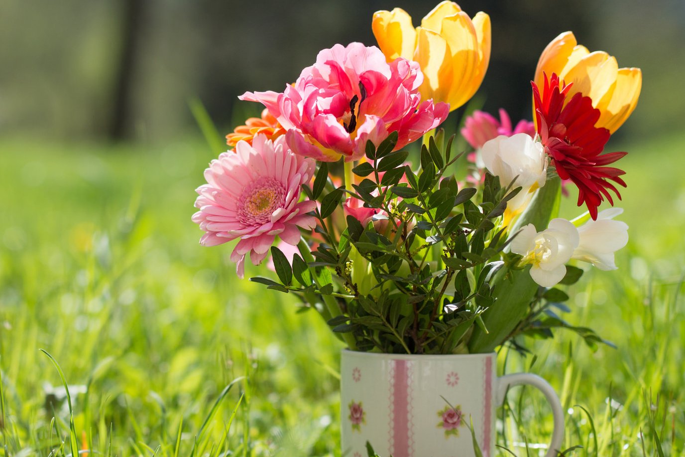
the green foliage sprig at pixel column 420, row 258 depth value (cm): 55.7
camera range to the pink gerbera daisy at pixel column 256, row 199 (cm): 50.7
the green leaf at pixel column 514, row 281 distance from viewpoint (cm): 53.0
